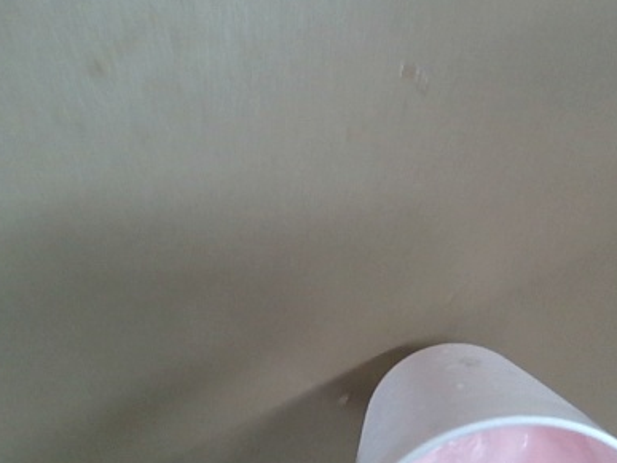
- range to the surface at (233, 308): 0.197 metres.
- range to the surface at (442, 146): 0.207 metres.
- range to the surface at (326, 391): 0.208 metres.
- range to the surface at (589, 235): 0.225 metres.
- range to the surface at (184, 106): 0.187 metres.
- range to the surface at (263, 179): 0.195 metres.
